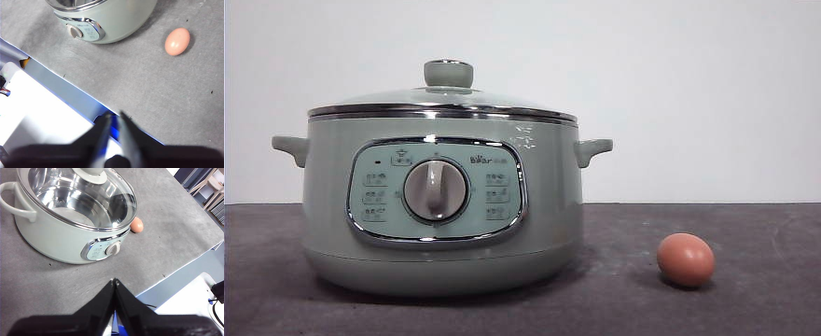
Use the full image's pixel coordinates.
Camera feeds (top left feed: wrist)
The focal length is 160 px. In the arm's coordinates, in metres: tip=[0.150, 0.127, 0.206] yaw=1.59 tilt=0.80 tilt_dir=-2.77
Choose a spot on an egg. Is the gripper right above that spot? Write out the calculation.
Egg: pixel (177, 41)
Spot straight below the gripper: (147, 131)
Offset right in the image ~ 0.074 m
Offset up in the image ~ 0.164 m
Image right, in the arm's axes = (cos(yaw), sin(yaw)) = (cos(1.59), sin(1.59)) = (-0.019, 1.000)
Image up, in the arm's axes = (-sin(yaw), cos(yaw)) = (-1.000, -0.019)
Move = offset right * image right + offset up * image up = 0.074 * (-0.019, 1.000) + 0.164 * (-1.000, -0.019) = (-0.165, 0.071) m
New position = tip + move = (0.150, 0.127) + (-0.165, 0.071) = (-0.015, 0.198) m
Distance to move = sqrt((-0.165)**2 + 0.071**2) = 0.180 m
Lined up (within 0.02 m)? 0.180 >= 0.02, so no
